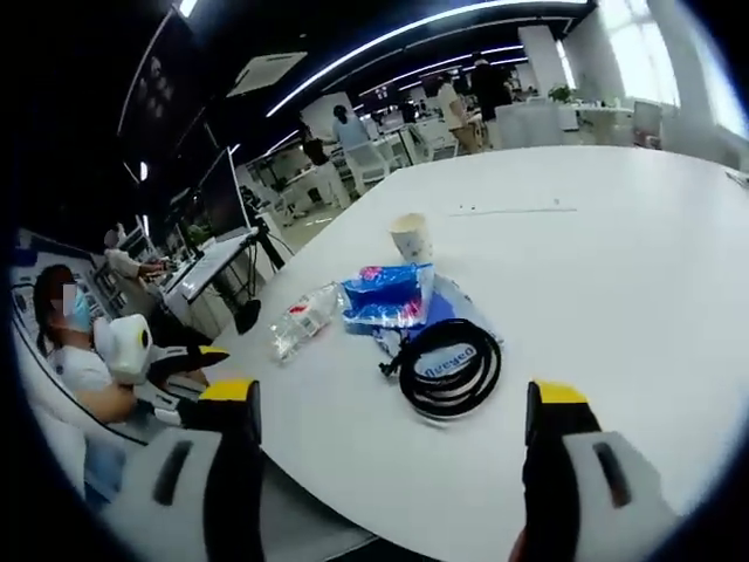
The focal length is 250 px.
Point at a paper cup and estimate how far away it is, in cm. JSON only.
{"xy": [410, 233], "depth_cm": 38.0}
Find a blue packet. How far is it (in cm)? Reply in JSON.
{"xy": [389, 295], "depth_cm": 34.1}
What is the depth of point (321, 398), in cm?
28.2
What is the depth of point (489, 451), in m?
0.164
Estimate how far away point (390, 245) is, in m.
0.544
